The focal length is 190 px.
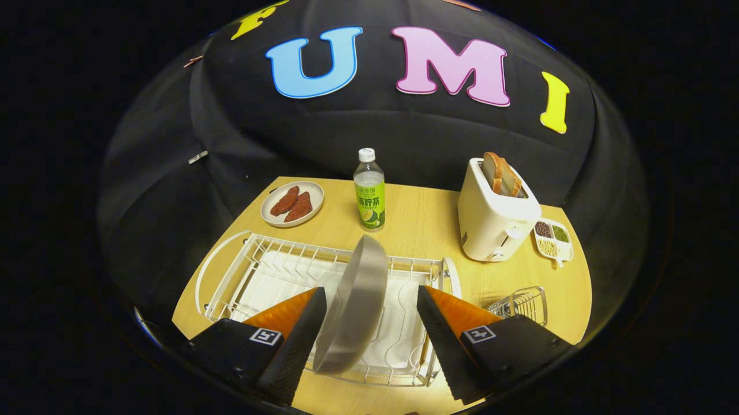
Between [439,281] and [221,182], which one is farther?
[221,182]

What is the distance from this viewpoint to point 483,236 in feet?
0.986

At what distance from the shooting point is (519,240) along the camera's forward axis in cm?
28.0

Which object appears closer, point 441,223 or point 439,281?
point 439,281

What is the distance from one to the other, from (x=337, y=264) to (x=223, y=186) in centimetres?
80.6

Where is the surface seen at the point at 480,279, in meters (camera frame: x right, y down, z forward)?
(0.215, 0.150, 0.319)

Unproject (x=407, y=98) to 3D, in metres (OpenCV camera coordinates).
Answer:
(0.093, -0.379, 0.434)

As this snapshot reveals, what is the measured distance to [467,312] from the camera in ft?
0.302

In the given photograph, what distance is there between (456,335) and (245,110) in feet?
2.797

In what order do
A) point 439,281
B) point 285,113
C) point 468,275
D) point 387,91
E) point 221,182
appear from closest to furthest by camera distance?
point 439,281 < point 468,275 < point 387,91 < point 285,113 < point 221,182

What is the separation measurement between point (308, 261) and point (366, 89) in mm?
544

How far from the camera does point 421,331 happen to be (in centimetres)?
24.4

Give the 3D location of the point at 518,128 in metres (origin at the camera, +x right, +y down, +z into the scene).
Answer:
(0.469, -0.324, 0.414)

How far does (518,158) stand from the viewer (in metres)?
0.489

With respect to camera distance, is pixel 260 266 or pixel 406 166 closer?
pixel 260 266

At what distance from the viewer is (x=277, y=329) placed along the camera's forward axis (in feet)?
0.244

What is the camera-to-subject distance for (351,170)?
64.7 centimetres

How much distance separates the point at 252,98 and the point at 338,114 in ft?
1.195

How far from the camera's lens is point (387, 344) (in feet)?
0.766

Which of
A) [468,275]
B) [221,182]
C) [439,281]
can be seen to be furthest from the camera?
[221,182]

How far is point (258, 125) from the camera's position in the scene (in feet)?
1.750

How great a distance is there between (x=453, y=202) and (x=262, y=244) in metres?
0.526

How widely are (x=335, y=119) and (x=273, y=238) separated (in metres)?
0.439
